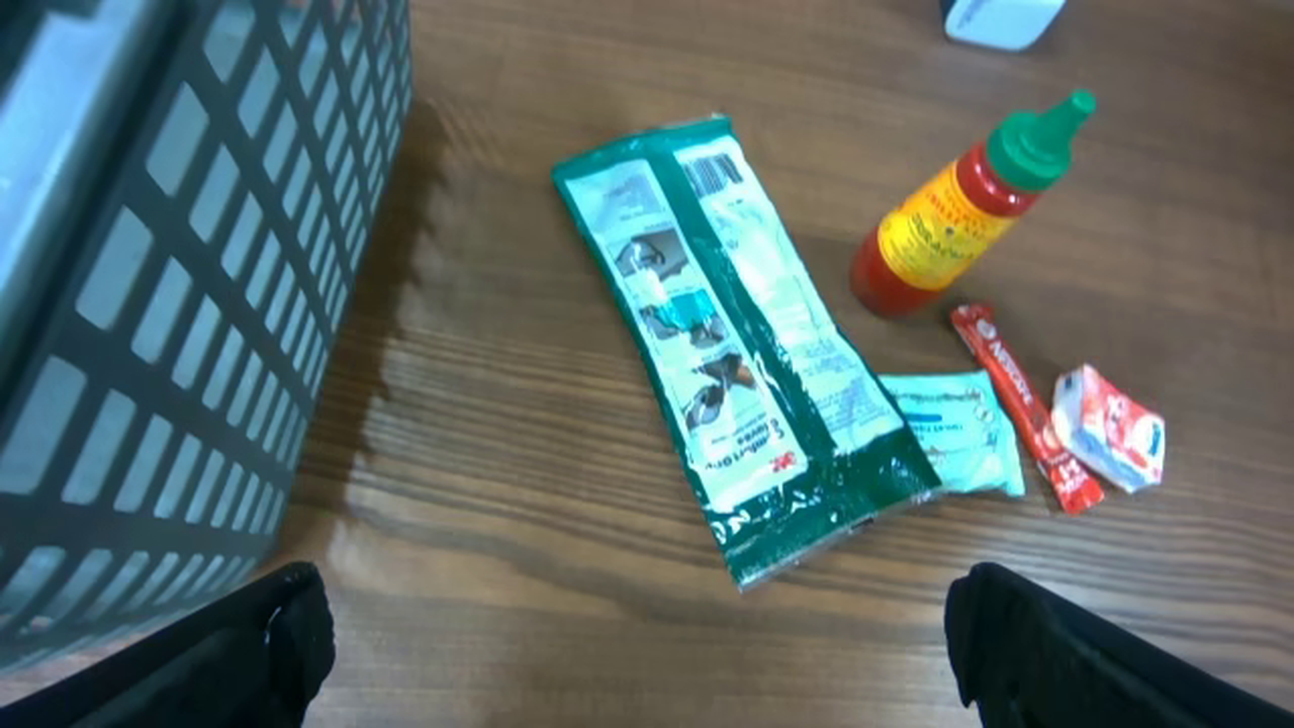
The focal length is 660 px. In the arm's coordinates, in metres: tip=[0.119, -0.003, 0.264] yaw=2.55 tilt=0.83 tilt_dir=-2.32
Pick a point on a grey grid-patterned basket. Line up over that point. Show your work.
Grey grid-patterned basket: at (172, 334)
Spot straight below the gripper: (557, 608)
Error right in the image ≈ -0.124 m
Error up in the image ≈ 0.071 m
Image right, in the arm's axes = (cos(yaw), sin(yaw)) = (cos(2.55), sin(2.55)) = (-0.830, 0.558)
Image up, in the arm's axes = (-sin(yaw), cos(yaw)) = (-0.558, -0.830)
Move = error right × image right + error up × image up = -0.124 × (-0.830, 0.558) + 0.071 × (-0.558, -0.830) = (0.063, -0.128) m
New position = tip + move = (0.119, -0.003) + (0.063, -0.128) = (0.182, -0.131) m
Distance to move = √(0.063² + (-0.128)²) = 0.143 m
Lined up before moving (within 0.02 m)? 0.143 ≥ 0.02, so no
